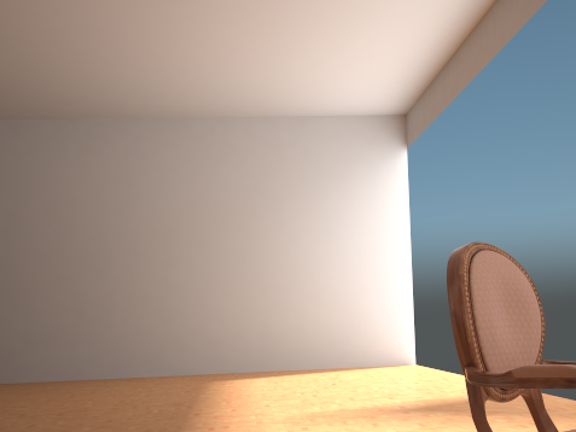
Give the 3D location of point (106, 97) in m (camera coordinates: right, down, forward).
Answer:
(-2.51, -1.64, 15.42)

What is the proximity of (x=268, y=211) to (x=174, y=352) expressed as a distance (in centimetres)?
263

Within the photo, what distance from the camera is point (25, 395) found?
43.2 feet

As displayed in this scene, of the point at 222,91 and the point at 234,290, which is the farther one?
the point at 234,290

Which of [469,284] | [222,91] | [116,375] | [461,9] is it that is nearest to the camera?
[469,284]

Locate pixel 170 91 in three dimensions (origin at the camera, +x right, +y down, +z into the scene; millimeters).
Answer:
(-1592, -1705, 15118)

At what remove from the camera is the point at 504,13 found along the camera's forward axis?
10.8 m

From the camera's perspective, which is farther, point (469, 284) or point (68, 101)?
point (68, 101)

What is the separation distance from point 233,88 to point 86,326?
4442mm

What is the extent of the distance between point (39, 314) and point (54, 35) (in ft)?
18.8

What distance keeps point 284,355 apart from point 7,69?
19.7 feet

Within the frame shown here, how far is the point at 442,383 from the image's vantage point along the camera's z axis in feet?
38.7

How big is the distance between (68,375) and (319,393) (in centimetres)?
671

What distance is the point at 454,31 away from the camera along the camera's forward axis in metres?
12.3

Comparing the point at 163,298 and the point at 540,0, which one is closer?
the point at 540,0

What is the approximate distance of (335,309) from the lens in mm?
16825

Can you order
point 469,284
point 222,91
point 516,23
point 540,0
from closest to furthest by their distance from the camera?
point 469,284
point 540,0
point 516,23
point 222,91

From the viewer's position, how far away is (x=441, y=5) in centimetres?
1128

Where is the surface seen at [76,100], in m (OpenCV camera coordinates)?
(-2.96, -1.61, 15.62)

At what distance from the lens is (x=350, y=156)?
17070 millimetres

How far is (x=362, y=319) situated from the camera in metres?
16.8

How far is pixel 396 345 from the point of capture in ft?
55.1

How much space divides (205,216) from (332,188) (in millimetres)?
2029
